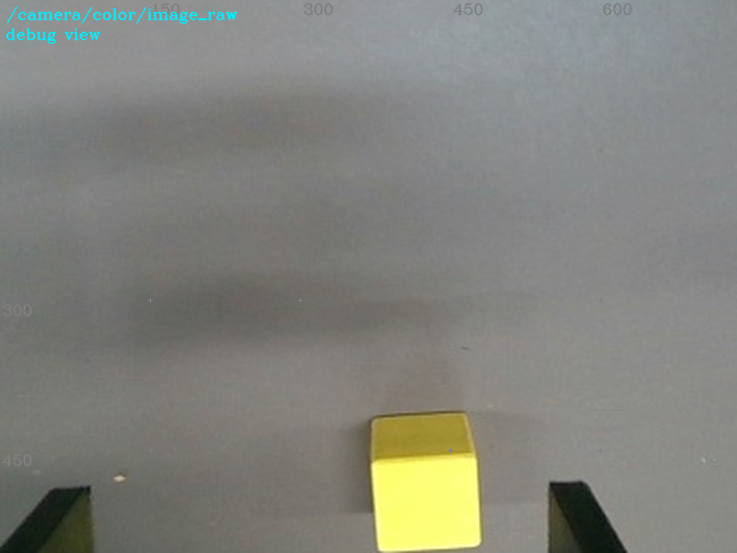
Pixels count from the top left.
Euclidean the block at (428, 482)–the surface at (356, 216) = 13.4 cm
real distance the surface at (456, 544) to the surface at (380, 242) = 15.1 cm
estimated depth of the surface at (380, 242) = 39.6 cm
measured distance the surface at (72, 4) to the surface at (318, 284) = 18.4 cm
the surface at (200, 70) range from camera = 37.4 cm
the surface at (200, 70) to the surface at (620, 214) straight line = 22.2 cm
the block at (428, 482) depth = 37.4 cm
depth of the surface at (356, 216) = 39.2 cm
